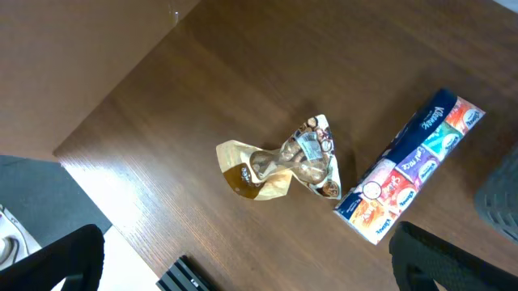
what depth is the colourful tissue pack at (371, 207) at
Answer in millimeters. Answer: 392 mm
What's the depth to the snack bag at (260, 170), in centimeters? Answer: 43.8 cm
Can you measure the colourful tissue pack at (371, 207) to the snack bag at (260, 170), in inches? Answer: 7.1 in
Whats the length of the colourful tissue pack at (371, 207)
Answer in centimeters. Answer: 26.1 cm
